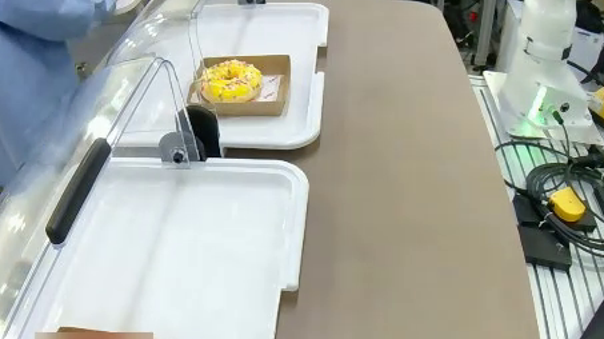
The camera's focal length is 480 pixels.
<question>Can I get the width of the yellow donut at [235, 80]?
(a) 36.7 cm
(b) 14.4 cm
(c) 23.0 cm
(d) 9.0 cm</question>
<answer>d</answer>
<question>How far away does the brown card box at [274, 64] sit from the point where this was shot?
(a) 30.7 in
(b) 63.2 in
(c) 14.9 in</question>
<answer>a</answer>
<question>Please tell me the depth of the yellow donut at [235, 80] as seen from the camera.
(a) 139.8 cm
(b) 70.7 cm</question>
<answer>b</answer>
